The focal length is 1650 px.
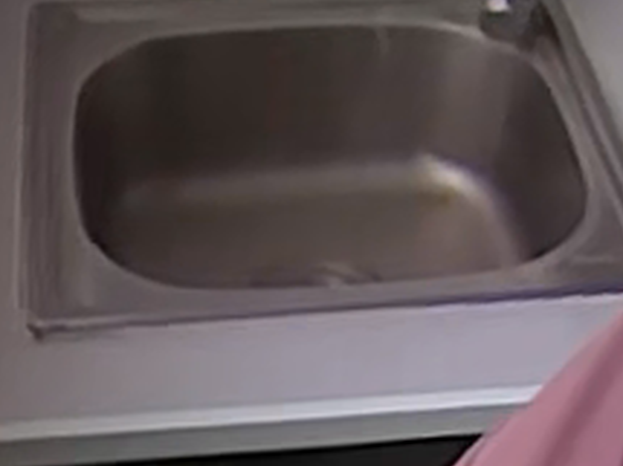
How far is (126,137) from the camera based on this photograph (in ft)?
4.17

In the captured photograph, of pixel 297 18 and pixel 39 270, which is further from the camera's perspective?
pixel 297 18

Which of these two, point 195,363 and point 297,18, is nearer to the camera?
point 195,363

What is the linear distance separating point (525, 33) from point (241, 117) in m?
0.23

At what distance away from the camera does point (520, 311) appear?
105.8 centimetres

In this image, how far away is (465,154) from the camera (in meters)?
1.41

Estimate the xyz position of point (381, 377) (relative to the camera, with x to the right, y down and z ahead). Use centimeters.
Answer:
(4.4, 9.0, 103.1)

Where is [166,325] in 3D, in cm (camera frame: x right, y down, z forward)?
(-8.8, 5.6, 101.3)

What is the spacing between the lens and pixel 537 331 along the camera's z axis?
105.9 cm

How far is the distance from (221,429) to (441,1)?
20.12 inches

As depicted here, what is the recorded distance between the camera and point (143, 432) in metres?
0.96

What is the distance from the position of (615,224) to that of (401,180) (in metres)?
0.27

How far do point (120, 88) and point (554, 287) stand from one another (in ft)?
1.26

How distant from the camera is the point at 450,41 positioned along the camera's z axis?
4.386 feet

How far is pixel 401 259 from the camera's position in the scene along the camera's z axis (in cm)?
134.9

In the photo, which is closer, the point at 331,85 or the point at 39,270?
the point at 39,270

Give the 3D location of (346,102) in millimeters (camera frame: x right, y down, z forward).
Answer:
(28, -106, 1335)

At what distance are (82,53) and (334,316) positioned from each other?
33.3 cm

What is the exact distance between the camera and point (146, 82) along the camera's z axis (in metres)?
1.27

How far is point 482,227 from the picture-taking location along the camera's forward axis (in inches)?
53.42

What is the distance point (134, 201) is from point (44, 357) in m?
0.31
